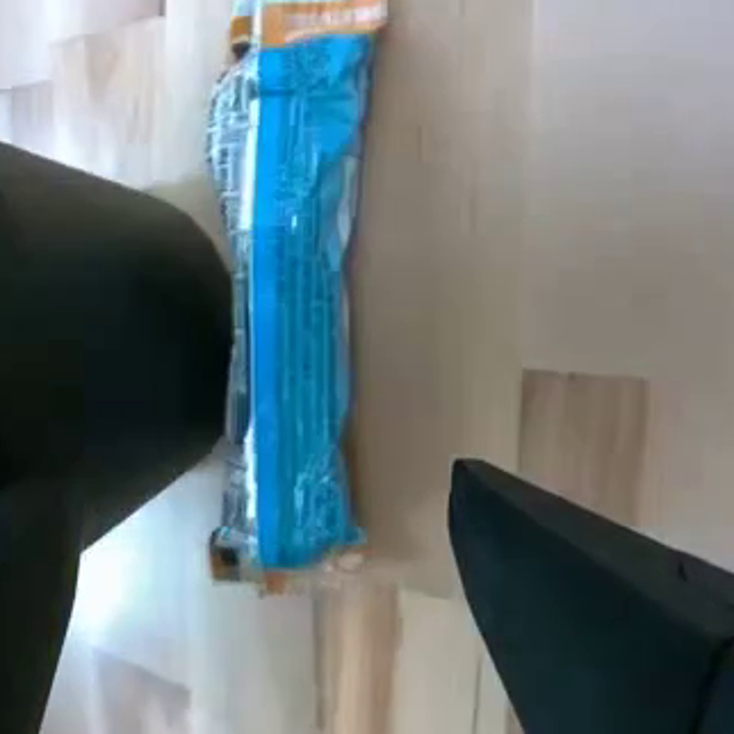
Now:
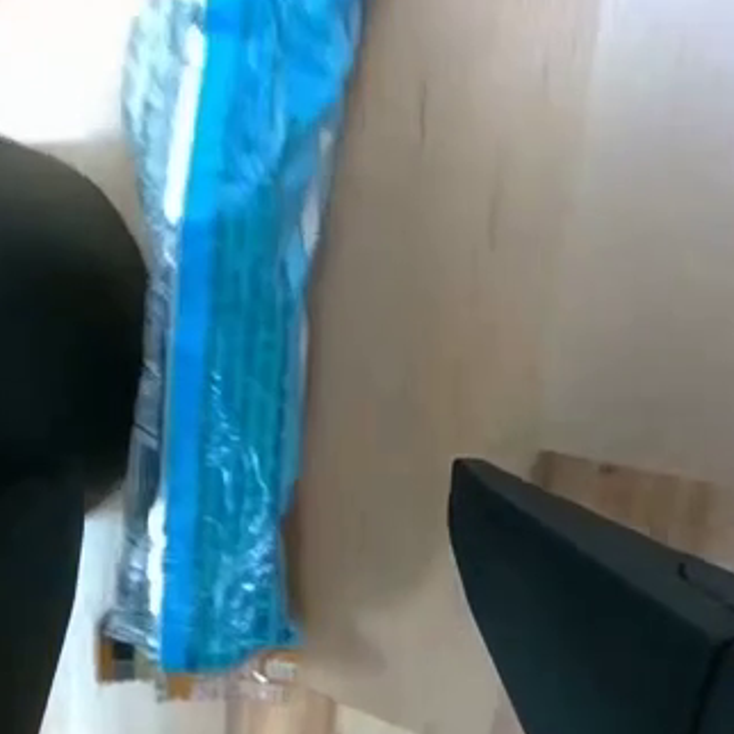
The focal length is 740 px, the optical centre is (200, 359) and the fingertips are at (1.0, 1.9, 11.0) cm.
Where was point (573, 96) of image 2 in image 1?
[519, 118]
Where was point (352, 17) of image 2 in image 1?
[360, 78]
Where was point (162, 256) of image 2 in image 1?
[240, 254]
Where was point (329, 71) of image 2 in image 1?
[347, 118]
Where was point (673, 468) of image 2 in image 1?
[620, 372]
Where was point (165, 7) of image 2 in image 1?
[231, 84]
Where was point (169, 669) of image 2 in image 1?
[266, 563]
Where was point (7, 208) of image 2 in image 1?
[134, 230]
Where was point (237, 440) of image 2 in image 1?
[302, 379]
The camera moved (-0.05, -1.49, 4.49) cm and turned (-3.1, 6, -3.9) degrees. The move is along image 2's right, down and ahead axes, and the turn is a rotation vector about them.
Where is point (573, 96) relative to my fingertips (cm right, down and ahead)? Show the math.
Match in image 1: (519, 118)
Lens distortion: small
Corrected for the turn = (519, 118) rotated by (3.1, -6, 3.9) degrees = (452, 103)
Parallax in x = 452 - 573 = -121 px
Pixels from centre = 452 - 200 = 252 px
Depth = (focal length × move right - pixels from centre × move ahead) / parallax = (740 × (-0.05) - 252 × 4.49) / (-121) = (-37 - 1131.48) / (-121) = -1168.48 / (-121) = 9.7 cm
Right of the camera = (x - centre x) × depth / focal length = (573 - 200) × 9.7 / 740 = 4.9 cm
Down from the camera = (y - centre y) × depth / focal length = (96 - 359) × 9.7 / 740 = -3.4 cm
From the fingertips = (right, down, depth) - fingertips = (4.9, -3.4, 9.7) - (1.0, 1.9, 11.0) = (3.9, -5.3, -1.3) cm
Would closing now pinch that exact spot? no
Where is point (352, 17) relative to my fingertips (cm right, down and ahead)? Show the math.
Match in image 1: (360, 78)
Lens distortion: small
Corrected for the turn = (360, 78) rotated by (3.1, -6, 3.9) degrees = (303, 46)
Parallax in x = 303 - 352 = -49 px
Pixels from centre = 303 - 200 = 103 px
Depth = (focal length × move right - pixels from centre × move ahead) / parallax = (740 × (-0.05) - 103 × 4.49) / (-49) = (-37 - 462.47) / (-49) = -499.47 / (-49) = 10.2 cm
Right of the camera = (x - centre x) × depth / focal length = (352 - 200) × 10.2 / 740 = 2.1 cm
Down from the camera = (y - centre y) × depth / focal length = (17 - 359) × 10.2 / 740 = -4.7 cm
From the fingertips = (right, down, depth) - fingertips = (2.1, -4.7, 10.2) - (1.0, 1.9, 11.0) = (1.1, -6.6, -0.8) cm
Would closing now pinch that exact spot? no
